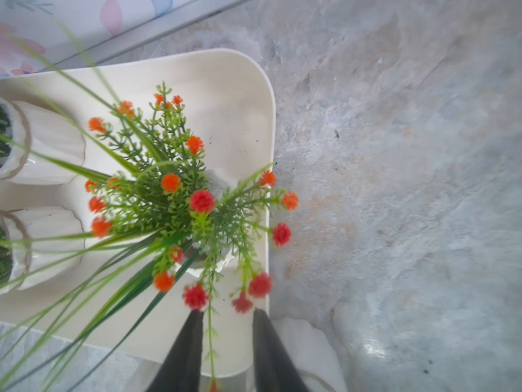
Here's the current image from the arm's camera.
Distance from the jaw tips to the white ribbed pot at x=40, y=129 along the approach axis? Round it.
19cm.
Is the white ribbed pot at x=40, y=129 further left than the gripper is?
Yes.
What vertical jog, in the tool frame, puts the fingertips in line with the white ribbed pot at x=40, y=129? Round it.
Up by 4cm.
